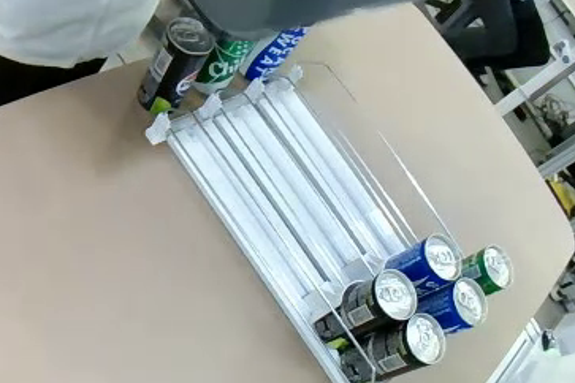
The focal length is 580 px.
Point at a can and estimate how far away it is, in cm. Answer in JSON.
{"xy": [379, 301], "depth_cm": 53.1}
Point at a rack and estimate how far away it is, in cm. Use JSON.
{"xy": [276, 165], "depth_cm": 68.7}
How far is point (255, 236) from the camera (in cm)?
63.6
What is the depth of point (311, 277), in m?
0.652
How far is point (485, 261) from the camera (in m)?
0.598
